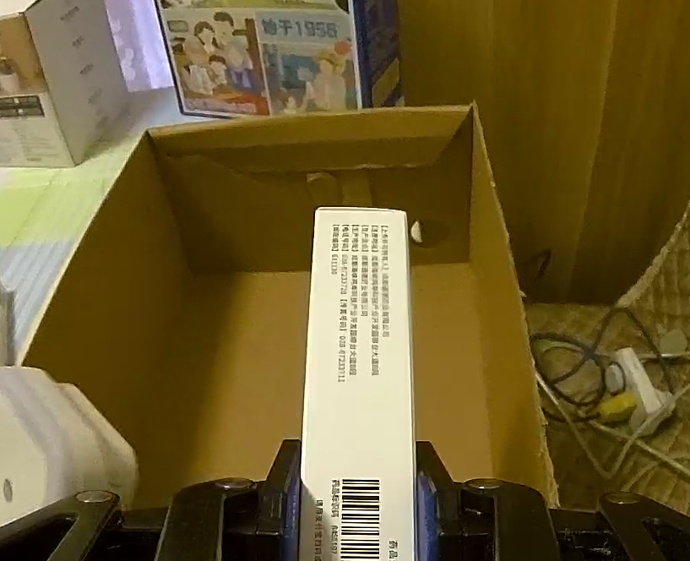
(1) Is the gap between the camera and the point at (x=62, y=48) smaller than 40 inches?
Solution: Yes.
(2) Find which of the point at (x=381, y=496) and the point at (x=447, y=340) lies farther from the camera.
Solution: From the camera's viewpoint, the farther of the point at (x=381, y=496) and the point at (x=447, y=340) is the point at (x=447, y=340).
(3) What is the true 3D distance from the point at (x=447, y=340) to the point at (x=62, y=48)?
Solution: The distance of the point at (x=447, y=340) from the point at (x=62, y=48) is about 18.5 inches.
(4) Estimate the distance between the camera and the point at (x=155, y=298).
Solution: The point at (x=155, y=298) is at a depth of 15.7 inches.
